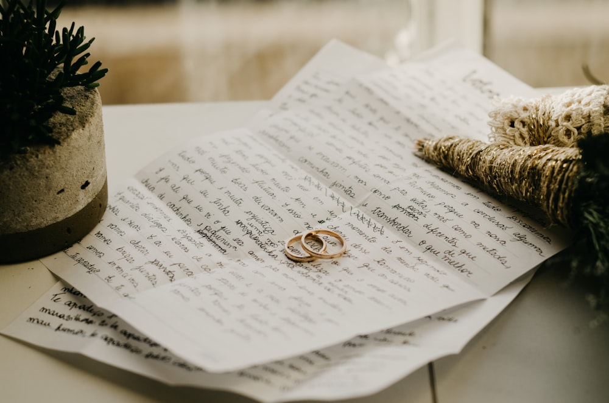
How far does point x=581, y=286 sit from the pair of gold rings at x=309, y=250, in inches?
4.8
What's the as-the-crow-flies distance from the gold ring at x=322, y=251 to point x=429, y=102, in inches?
5.8
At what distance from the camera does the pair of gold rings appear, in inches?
16.6
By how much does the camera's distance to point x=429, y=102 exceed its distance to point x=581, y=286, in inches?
4.8
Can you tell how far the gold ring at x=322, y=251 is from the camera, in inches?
16.6
